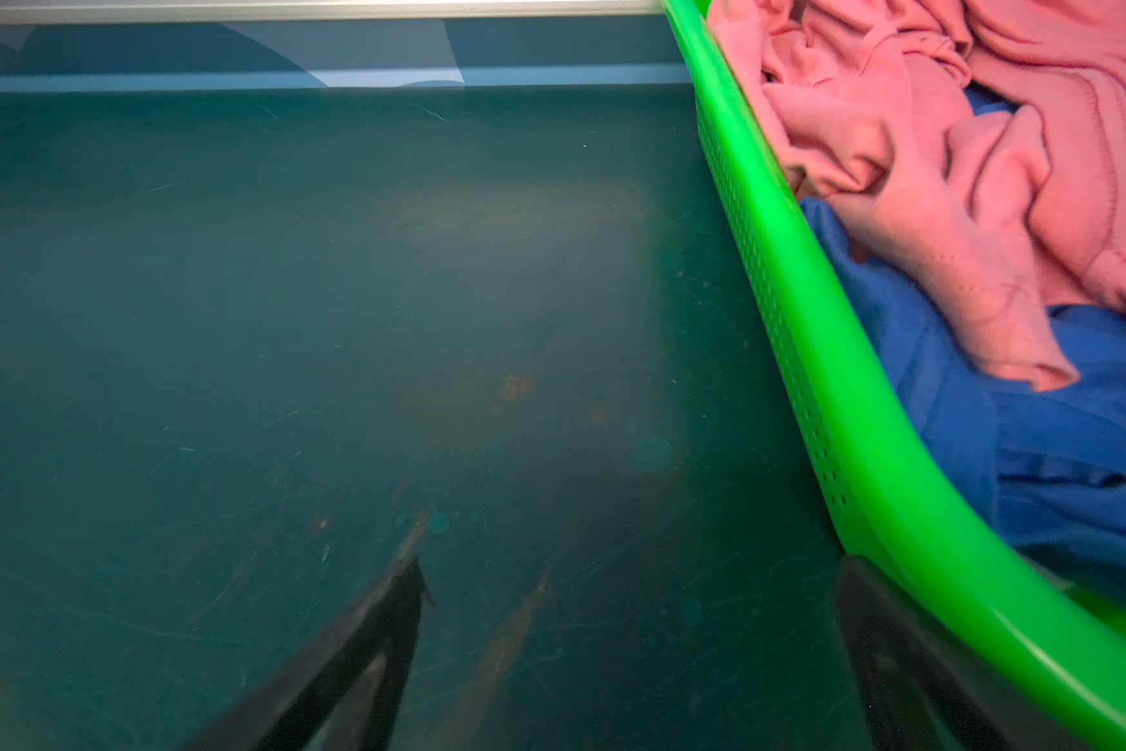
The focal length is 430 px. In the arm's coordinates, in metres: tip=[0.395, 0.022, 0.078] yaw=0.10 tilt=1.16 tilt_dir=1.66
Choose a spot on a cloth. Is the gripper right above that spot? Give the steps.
Cloth: at (1072, 200)
Going straight down, the gripper lands at: (614, 636)
Offset right in the picture ≈ 0.150 m
Offset up in the picture ≈ 0.099 m
Picture right, in the arm's axes = (cos(yaw), sin(yaw)) = (cos(0.10), sin(0.10)) = (0.995, 0.100)
Picture up, in the arm's axes = (-sin(yaw), cos(yaw)) = (-0.100, 0.995)
Move = offset right · picture right + offset up · picture up = 0.150 · (0.995, 0.100) + 0.099 · (-0.100, 0.995) = (0.139, 0.114) m
Target = tip + move = (0.395, 0.022) + (0.139, 0.114) = (0.534, 0.136) m
Distance to move = √(0.139² + 0.114²) = 0.180 m
Lined up (within 0.02 m)? 0.180 ≥ 0.02, so no
